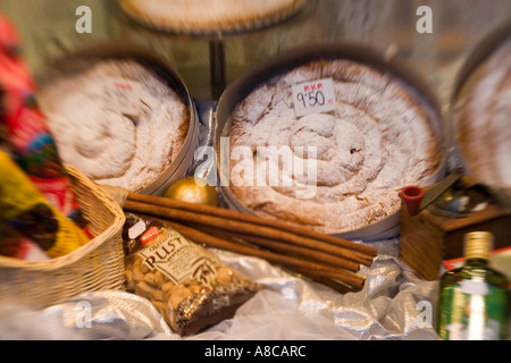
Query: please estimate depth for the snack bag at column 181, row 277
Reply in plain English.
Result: I'd say 0.841 m.
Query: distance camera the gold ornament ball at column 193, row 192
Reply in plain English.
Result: 0.907 m from the camera.
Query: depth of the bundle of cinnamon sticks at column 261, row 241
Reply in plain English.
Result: Somewhere near 0.881 m.
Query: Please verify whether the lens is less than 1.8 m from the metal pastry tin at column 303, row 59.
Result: yes
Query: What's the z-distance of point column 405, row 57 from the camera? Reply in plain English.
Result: 0.886 m.
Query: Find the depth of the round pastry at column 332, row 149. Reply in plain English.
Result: The round pastry at column 332, row 149 sits about 0.874 m away.
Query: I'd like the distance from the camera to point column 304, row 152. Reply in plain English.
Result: It's roughly 0.870 m from the lens.
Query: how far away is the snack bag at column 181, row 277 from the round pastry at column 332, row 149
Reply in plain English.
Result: approx 0.229 m
